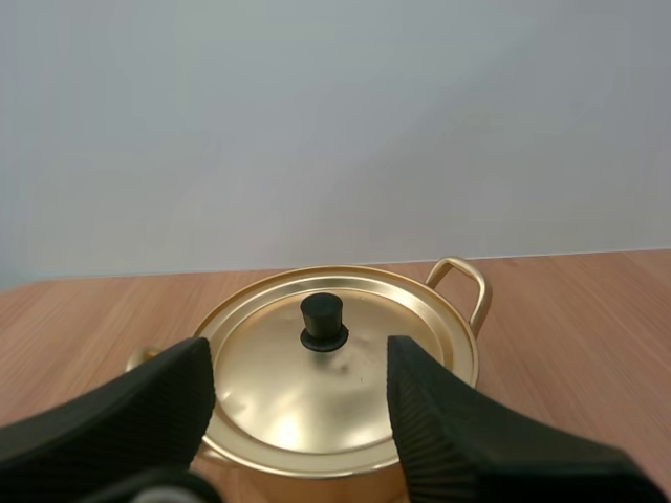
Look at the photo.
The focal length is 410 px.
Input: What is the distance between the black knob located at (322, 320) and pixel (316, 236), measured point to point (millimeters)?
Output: Around 216 millimeters
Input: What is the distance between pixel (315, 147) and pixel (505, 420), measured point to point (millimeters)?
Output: Around 343 millimeters
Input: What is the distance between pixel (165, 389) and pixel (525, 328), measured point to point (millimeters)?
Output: Around 319 millimeters
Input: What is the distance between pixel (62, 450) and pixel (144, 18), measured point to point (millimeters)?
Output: Around 359 millimeters
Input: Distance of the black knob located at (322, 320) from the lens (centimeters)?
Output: Around 22 centimeters
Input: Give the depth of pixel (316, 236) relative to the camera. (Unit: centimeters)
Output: Around 43 centimeters
